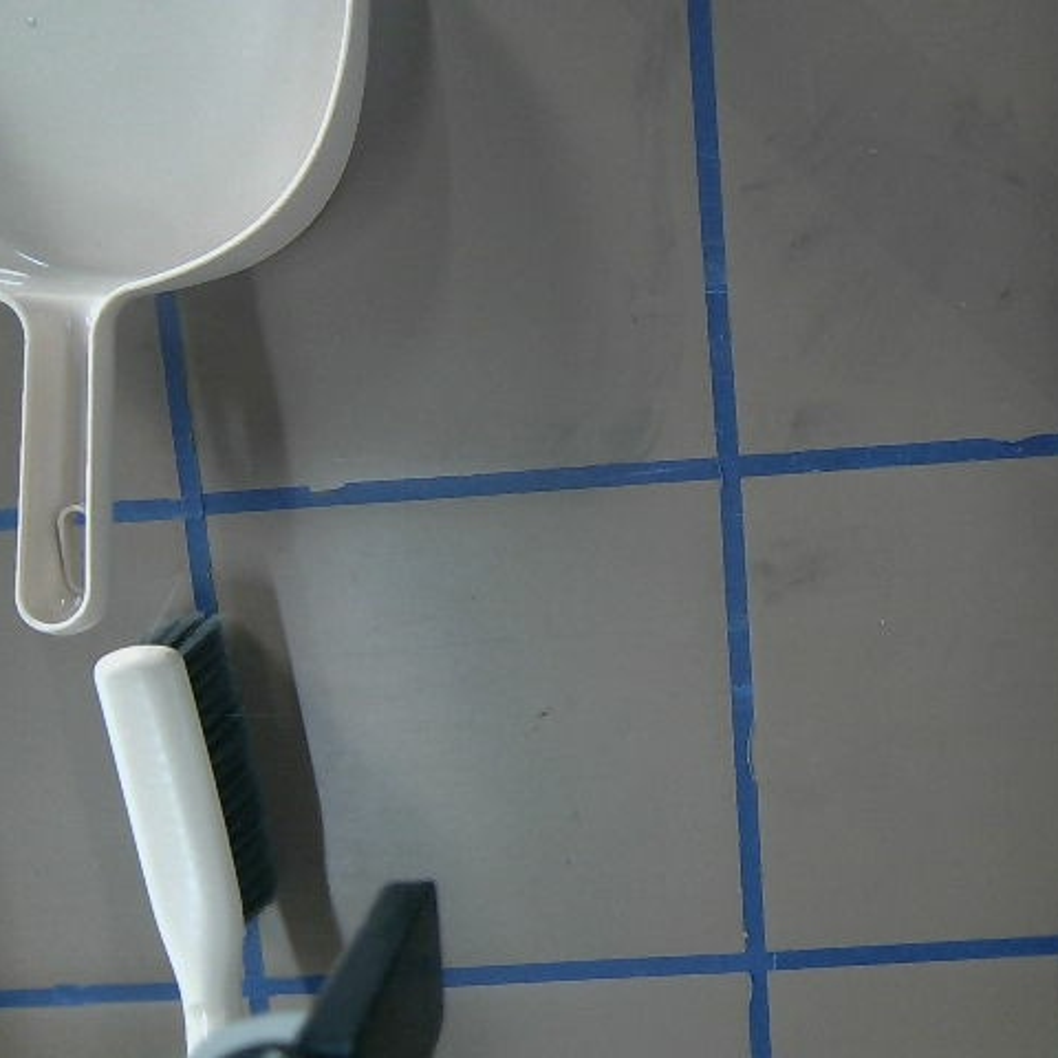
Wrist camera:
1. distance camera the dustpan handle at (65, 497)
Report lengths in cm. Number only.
39.7
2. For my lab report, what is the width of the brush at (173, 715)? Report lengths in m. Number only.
0.055
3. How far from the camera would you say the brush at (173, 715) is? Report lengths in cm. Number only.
42.2
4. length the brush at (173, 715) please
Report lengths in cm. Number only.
16.0
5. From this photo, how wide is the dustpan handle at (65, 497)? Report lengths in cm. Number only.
3.3
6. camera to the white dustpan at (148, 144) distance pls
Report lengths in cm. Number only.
43.9
